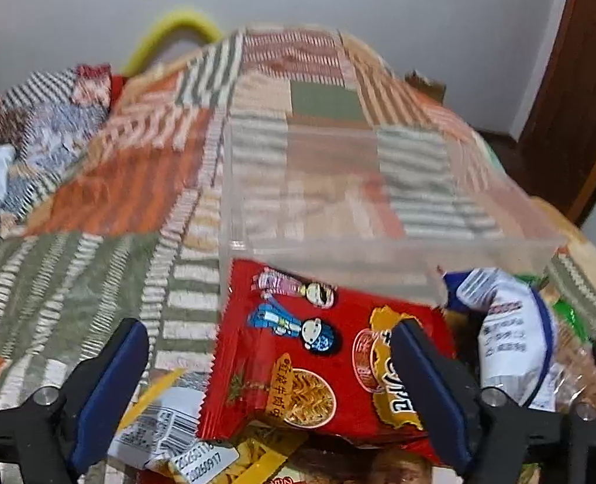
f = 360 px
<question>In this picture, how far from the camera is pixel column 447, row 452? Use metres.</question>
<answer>0.067</answer>
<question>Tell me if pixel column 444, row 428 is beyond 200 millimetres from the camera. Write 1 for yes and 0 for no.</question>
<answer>0</answer>
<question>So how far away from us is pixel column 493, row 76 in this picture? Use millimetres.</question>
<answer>1789</answer>
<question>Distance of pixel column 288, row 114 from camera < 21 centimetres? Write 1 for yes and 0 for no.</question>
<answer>0</answer>
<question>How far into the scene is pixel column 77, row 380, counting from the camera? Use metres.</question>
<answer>0.071</answer>
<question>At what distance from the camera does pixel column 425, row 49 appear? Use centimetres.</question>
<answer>158.8</answer>
